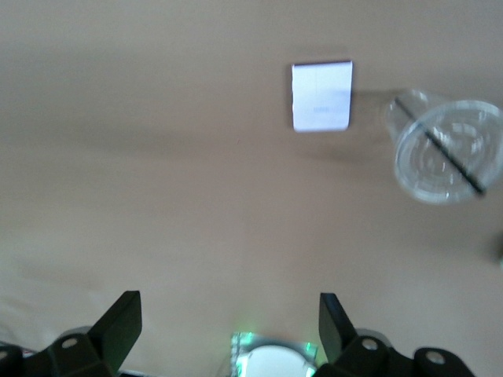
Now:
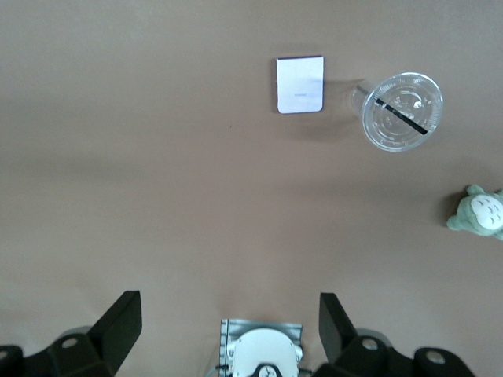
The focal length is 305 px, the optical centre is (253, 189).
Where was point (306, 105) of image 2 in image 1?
[328, 122]
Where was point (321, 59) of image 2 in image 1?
[350, 65]
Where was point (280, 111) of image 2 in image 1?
[296, 128]
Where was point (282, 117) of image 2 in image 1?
[298, 134]
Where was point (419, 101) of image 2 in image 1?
[479, 141]
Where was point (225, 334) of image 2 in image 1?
[236, 347]
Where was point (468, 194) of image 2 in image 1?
out of view
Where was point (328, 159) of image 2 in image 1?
[354, 183]
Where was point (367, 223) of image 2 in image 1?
[397, 253]
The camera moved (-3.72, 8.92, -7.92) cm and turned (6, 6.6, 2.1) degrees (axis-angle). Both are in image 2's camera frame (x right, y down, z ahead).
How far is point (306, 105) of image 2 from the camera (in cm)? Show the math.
In image 1: (328, 122)
Lens distortion: small
Corrected for the turn = (328, 122) rotated by (-6, -6.6, -2.1) degrees = (289, 154)
Disparity in y = 154 - 105 = 49 px
Pixels from centre = 154 - 189 = -35 px
Depth = (focal length * move down - pixels from centre * move ahead) / disparity = (305 * 8.92 - (-35) * (-7.92)) / 49 = (2720.6 - 277.2) / 49 = 2443.4 / 49 = 49.9 cm
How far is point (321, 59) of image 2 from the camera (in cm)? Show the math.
In image 1: (350, 65)
Lens distortion: small
Corrected for the turn = (350, 65) rotated by (-6, -6.6, -2.1) degrees = (306, 101)
Disparity in y = 101 - 59 = 42 px
Pixels from centre = 101 - 189 = -88 px
Depth = (focal length * move down - pixels from centre * move ahead) / disparity = (305 * 8.92 - (-88) * (-7.92)) / 42 = (2720.6 - 696.96) / 42 = 2023.64 / 42 = 48.2 cm
